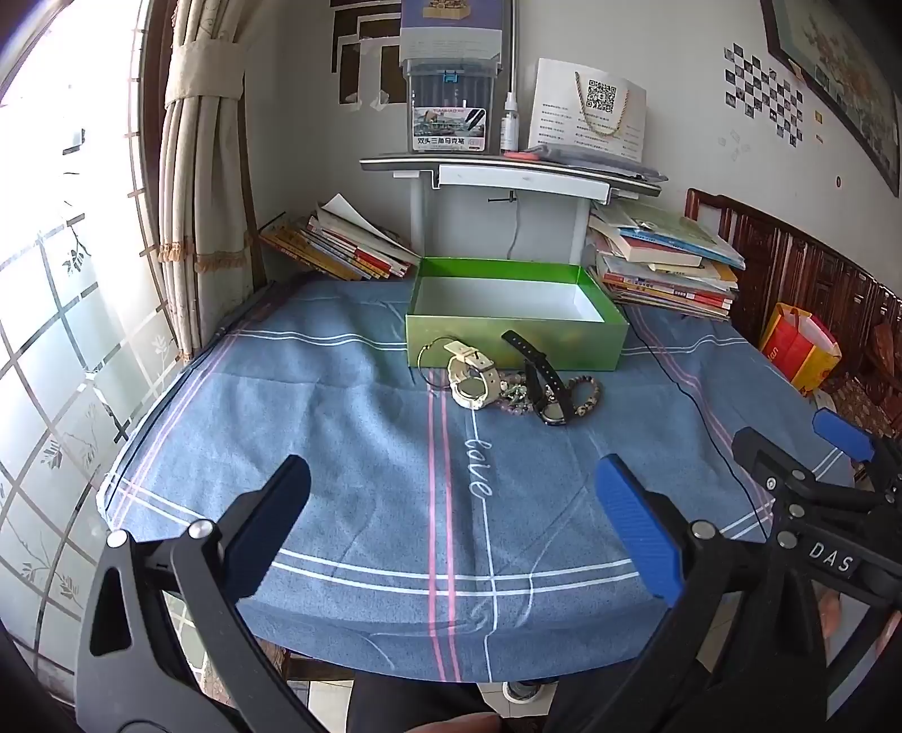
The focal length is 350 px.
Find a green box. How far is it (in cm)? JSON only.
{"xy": [556, 306], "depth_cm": 55.1}
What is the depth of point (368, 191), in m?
0.683
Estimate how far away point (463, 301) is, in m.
0.543
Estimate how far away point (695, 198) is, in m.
0.648
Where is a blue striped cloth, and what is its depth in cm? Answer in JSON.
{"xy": [452, 546], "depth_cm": 24.2}
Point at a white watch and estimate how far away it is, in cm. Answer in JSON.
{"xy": [465, 360], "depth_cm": 35.4}
